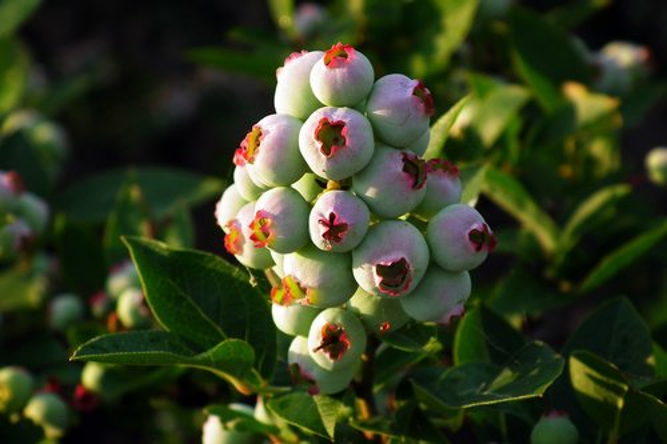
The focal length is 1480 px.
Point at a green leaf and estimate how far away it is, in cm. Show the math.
Pixel: (171, 354)
Endpoints: (80, 346), (252, 363)
Apparent size = sqrt((252 - 80)^2 + (363 - 346)^2) = 173 px
True size ≈ 2.9 cm
Distance = focal length * true size / apparent size = 1480 * 2.9 / 173 = 24.8 cm
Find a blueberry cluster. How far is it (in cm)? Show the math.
Pixel: (350, 211)
Endpoints: (328, 51), (347, 384)
Apparent size = sqrt((347 - 328)^2 + (384 - 51)^2) = 334 px
True size ≈ 5.2 cm
Distance = focal length * true size / apparent size = 1480 * 5.2 / 334 = 23.0 cm
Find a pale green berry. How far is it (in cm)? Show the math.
Pixel: (391, 259)
Endpoints: (366, 290), (415, 228)
Apparent size = sqrt((415 - 366)^2 + (290 - 228)^2) = 79 px
True size ≈ 1.2 cm
Distance = focal length * true size / apparent size = 1480 * 1.2 / 79 = 22.5 cm
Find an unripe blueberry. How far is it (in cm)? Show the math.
Pixel: (336, 142)
Endpoints: (299, 143), (372, 142)
Apparent size = sqrt((372 - 299)^2 + (143 - 142)^2) = 73 px
True size ≈ 1.1 cm
Distance = focal length * true size / apparent size = 1480 * 1.1 / 73 = 22.3 cm
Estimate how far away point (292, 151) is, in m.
0.229
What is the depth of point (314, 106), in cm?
23.4
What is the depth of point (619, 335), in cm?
27.3
